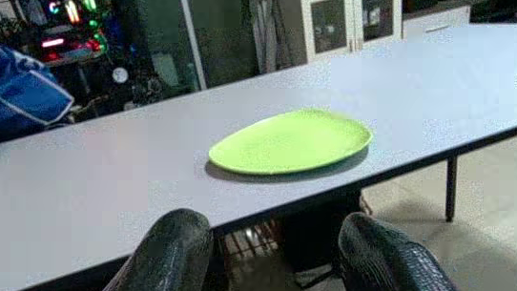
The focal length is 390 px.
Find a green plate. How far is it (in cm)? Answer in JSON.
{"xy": [292, 140], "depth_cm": 53.9}
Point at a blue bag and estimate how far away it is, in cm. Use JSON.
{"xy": [5, 95], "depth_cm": 98.1}
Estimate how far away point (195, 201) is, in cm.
43.5
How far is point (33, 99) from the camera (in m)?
1.009
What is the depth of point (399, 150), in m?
0.452
